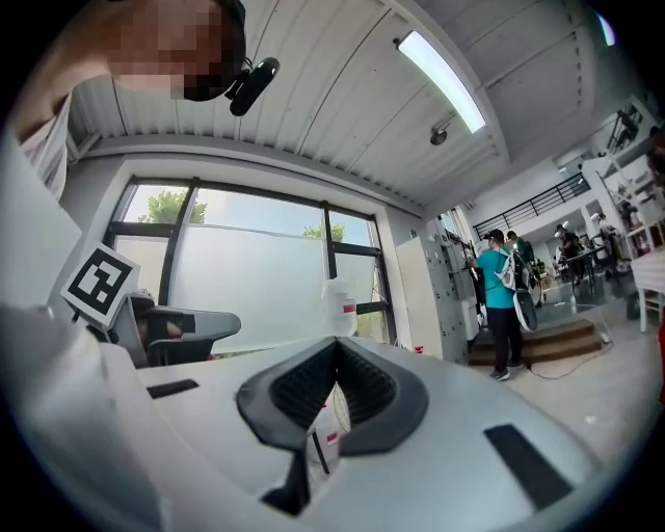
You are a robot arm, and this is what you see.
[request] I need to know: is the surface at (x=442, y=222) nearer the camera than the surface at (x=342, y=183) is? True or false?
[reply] false
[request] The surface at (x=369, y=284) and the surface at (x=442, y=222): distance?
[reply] 2.93 metres
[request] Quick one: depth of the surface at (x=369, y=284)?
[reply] 2.21 metres
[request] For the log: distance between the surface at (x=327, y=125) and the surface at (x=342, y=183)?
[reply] 0.76 metres
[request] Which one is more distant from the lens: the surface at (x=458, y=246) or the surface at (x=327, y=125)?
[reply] the surface at (x=458, y=246)
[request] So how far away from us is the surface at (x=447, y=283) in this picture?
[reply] 1.84 metres
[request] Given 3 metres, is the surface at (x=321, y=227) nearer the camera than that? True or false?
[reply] true
